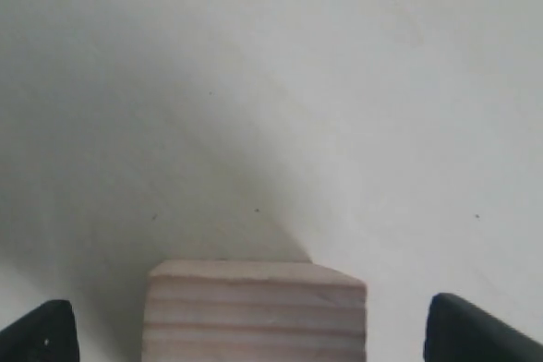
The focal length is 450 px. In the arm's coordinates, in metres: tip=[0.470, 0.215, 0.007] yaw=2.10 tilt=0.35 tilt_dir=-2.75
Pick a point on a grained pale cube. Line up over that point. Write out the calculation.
Grained pale cube: at (254, 359)
Spot straight below the gripper: (251, 332)
Offset right in the image: about -0.001 m
Offset up in the image: about 0.000 m
Image right, in the arm's axes = (cos(yaw), sin(yaw)) = (cos(2.10), sin(2.10)) = (-0.505, 0.863)
Image up, in the arm's axes = (-sin(yaw), cos(yaw)) = (-0.863, -0.505)
Move = offset right * image right + offset up * image up = -0.001 * (-0.505, 0.863) + 0.000 * (-0.863, -0.505) = (0.001, -0.001) m
Target = tip + move = (0.470, 0.215) + (0.001, -0.001) = (0.471, 0.214) m
Length of the move = sqrt(0.001^2 + (-0.001)^2) = 0.001 m
Lined up already (within 0.02 m)? 0.001 < 0.02, so yes
